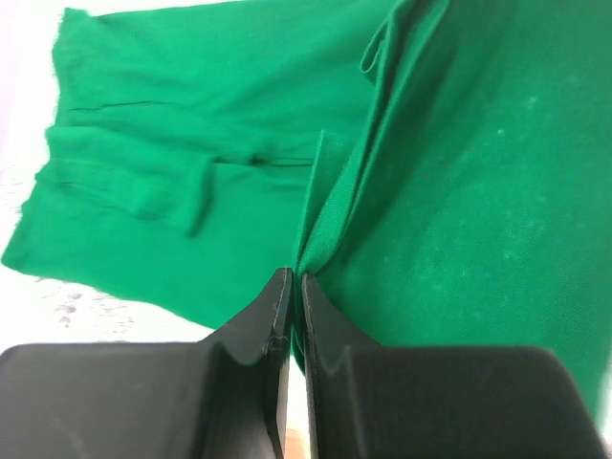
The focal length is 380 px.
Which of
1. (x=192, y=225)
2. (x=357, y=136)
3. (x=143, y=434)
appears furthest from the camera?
(x=192, y=225)

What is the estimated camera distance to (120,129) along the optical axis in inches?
11.99

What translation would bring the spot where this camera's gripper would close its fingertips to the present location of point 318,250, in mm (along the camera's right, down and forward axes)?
(10, -11, 11)

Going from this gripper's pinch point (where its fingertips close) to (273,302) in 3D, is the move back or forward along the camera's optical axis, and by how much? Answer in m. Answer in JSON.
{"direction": "back", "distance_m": 0.043}

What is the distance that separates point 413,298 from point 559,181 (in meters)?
0.086

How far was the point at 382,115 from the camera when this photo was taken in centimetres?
16.9

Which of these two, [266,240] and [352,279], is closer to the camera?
[352,279]

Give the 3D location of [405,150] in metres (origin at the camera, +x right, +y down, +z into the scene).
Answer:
(0.051, -0.039, 0.177)

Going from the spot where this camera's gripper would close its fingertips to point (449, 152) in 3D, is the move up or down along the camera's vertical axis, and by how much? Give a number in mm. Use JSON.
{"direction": "up", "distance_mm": 58}

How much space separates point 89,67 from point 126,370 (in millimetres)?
377

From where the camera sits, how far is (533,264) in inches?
6.45

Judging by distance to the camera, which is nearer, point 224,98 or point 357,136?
point 357,136

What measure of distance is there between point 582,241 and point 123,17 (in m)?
0.370

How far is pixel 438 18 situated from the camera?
0.533 feet

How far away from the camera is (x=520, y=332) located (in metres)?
0.156

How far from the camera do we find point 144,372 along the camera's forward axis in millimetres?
32

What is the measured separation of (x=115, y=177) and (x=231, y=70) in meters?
0.122

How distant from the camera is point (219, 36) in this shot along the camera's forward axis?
279mm

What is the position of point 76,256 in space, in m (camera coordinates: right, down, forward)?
(-0.184, 0.020, 0.310)

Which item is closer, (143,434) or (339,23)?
(143,434)

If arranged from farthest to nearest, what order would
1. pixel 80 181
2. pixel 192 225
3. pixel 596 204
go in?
pixel 80 181 > pixel 192 225 > pixel 596 204

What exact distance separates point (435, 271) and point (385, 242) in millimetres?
26

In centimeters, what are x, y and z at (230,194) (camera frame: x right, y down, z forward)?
(-4.6, -2.6, 25.4)

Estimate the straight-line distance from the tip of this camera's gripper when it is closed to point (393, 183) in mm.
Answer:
68

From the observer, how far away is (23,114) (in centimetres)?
37.1

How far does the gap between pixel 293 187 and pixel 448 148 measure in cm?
9.6

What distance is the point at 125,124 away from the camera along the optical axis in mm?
304
